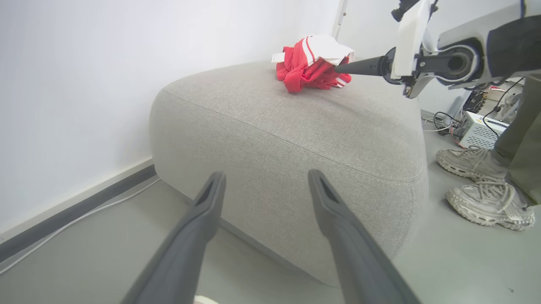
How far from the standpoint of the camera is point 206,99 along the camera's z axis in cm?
38.7

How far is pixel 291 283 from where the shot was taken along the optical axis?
17.52 inches

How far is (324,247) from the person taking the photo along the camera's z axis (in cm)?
31.7

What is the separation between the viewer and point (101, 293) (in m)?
0.375

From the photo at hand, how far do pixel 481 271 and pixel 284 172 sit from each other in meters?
0.635

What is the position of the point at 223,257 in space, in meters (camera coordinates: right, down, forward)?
(-0.100, 0.253, 0.471)

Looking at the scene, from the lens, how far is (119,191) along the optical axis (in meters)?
0.567

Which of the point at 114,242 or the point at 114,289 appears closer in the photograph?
the point at 114,289

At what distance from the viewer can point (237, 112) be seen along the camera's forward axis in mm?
357

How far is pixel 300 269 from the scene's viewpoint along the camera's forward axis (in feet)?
1.227

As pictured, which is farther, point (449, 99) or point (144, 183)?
point (449, 99)

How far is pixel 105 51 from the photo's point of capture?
1.357ft

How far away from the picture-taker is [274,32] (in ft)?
2.901

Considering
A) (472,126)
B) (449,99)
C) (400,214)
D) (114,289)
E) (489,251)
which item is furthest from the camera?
(449,99)

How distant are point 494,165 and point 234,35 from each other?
1074 mm

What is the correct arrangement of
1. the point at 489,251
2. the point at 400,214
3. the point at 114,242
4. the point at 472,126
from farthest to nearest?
1. the point at 472,126
2. the point at 489,251
3. the point at 114,242
4. the point at 400,214

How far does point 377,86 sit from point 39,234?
0.842m

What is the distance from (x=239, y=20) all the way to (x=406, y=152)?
0.648 meters

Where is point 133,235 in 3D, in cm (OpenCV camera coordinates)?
(-31.4, 20.8, 47.8)

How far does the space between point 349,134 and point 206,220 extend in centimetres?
27.6

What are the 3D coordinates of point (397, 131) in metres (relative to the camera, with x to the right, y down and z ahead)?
(0.211, -0.026, 0.331)

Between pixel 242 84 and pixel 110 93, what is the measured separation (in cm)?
30.6

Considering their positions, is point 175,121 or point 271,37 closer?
point 175,121
